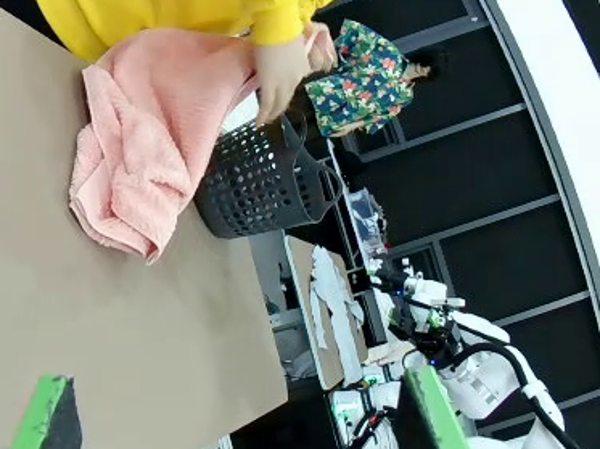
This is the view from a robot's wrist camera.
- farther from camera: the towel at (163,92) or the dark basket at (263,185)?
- Looks like the dark basket.
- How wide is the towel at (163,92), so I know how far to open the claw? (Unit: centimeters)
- It's about 20.0 cm across.
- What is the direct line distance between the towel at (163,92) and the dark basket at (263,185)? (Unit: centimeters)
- The distance is about 28.6 cm.
